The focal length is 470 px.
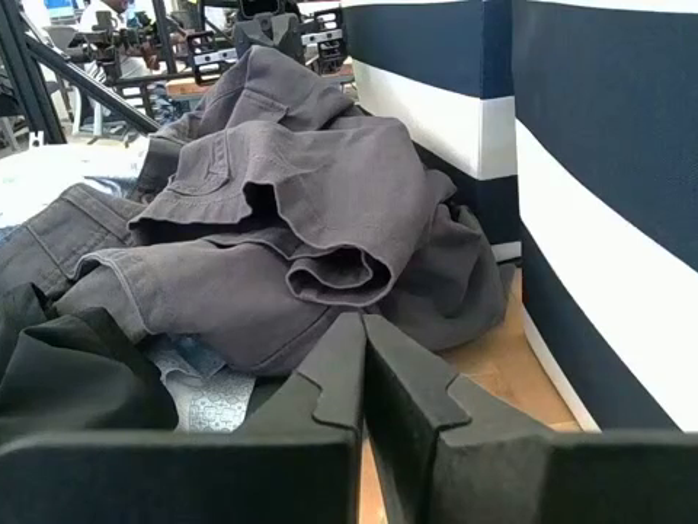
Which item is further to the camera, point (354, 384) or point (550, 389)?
point (550, 389)

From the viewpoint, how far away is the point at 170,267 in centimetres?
25.0

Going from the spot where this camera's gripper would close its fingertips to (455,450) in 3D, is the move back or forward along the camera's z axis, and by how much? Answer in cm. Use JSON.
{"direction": "back", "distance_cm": 5.5}

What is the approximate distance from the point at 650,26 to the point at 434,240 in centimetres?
17.6

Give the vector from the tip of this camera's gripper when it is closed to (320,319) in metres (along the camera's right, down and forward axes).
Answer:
(-0.020, 0.015, 0.171)

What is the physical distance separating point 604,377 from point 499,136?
198 millimetres

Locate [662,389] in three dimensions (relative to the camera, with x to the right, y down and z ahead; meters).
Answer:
(0.124, 0.051, 0.194)

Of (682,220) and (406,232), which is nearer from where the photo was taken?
(682,220)

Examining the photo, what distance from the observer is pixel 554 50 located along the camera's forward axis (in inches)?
8.66

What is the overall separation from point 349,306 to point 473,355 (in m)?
0.114

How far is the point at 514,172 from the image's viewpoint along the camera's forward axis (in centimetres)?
38.6

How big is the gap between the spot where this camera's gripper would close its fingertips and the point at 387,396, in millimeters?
31

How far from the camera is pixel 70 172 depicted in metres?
0.362

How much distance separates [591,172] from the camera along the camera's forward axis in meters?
0.209

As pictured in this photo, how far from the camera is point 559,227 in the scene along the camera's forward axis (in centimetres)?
25.9

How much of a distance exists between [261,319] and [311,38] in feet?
1.349

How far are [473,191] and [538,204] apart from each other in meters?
0.122

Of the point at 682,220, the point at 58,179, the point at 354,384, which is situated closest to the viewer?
the point at 354,384

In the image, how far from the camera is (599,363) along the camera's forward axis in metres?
0.242

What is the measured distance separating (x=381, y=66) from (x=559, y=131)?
319mm

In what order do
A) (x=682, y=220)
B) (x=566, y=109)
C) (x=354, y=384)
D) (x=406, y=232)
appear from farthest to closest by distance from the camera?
(x=406, y=232)
(x=566, y=109)
(x=682, y=220)
(x=354, y=384)

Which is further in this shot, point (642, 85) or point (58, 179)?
point (58, 179)

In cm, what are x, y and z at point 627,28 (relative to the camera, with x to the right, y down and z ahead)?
(9.1, -7.7, 16.0)

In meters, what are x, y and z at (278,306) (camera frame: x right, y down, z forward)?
(-0.041, 0.026, 0.269)

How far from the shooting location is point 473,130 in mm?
371

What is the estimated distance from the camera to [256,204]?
294 millimetres

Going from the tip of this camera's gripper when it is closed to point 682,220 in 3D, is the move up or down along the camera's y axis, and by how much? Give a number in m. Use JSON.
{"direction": "up", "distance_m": 0.032}
